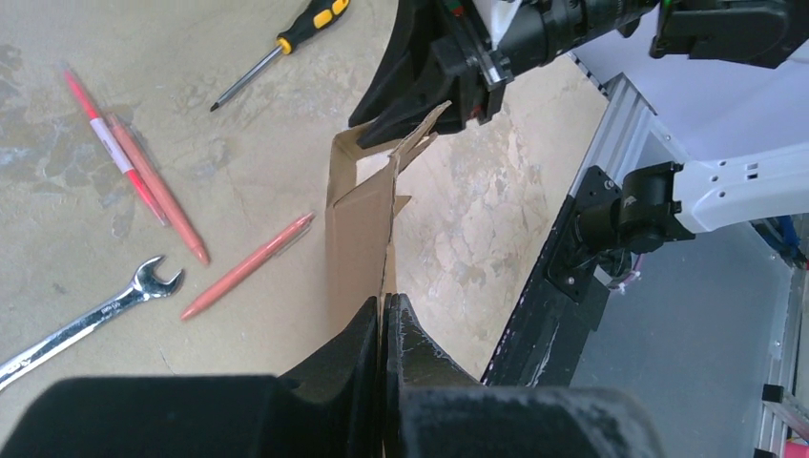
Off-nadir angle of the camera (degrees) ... 28
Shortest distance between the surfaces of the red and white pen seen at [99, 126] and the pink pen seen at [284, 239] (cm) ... 6.3
